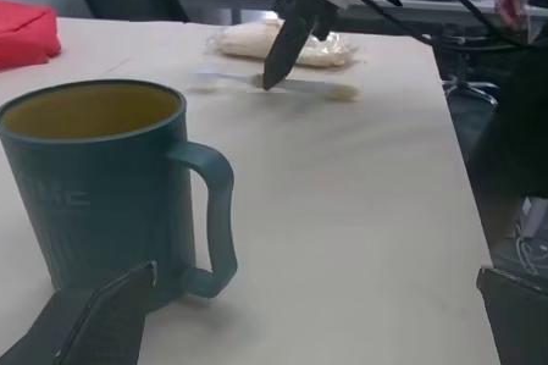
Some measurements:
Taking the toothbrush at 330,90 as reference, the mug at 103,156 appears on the left side in the photo.
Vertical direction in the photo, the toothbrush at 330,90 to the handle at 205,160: down.
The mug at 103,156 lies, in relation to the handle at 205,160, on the left side of it in the image.
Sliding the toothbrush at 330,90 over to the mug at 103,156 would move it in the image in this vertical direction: down.
